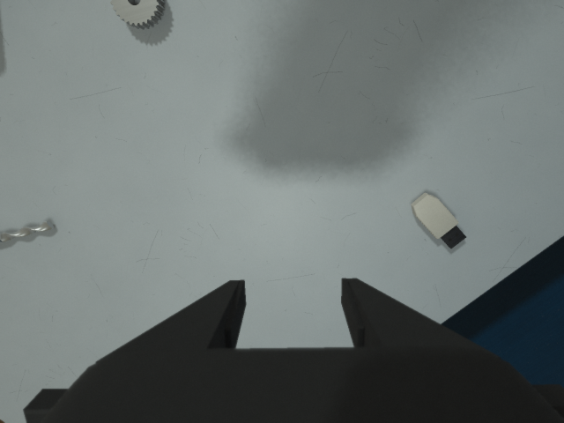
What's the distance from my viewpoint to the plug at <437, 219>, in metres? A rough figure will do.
0.21 metres
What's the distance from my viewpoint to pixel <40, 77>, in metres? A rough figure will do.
0.20 metres
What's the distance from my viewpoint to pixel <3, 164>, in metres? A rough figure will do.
0.22 metres
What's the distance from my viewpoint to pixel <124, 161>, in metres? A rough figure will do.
0.22 metres
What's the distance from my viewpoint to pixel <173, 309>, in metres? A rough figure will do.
0.24 metres
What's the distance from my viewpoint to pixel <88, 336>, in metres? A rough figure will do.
0.25 metres
